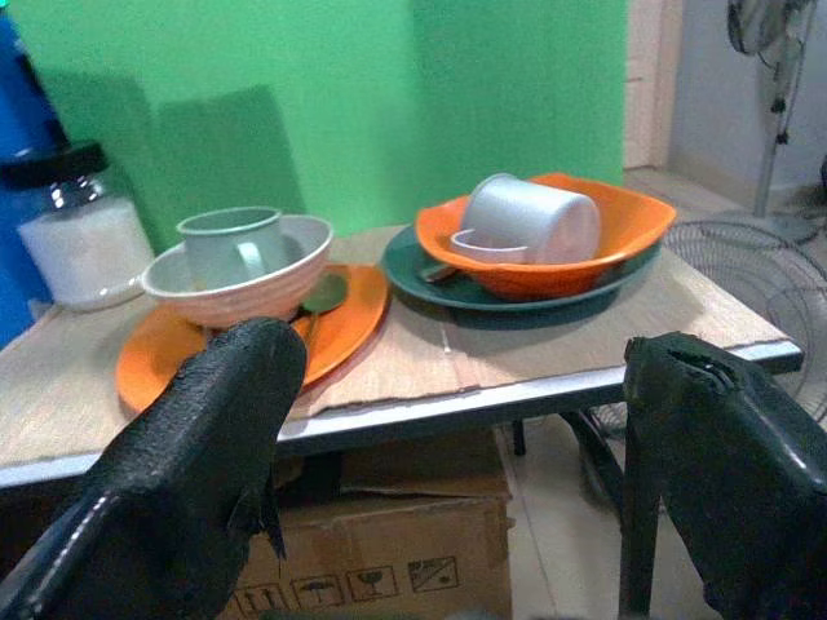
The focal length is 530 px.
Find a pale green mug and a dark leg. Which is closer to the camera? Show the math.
Pale green mug: at (234, 246), depth ~ 38.9 cm
Dark leg: at (638, 574), depth ~ 52.3 cm
Comparison: 38.9 < 52.3
Closer to the camera: pale green mug
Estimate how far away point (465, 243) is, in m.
0.407
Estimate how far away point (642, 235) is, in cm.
36.2
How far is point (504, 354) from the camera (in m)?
0.362
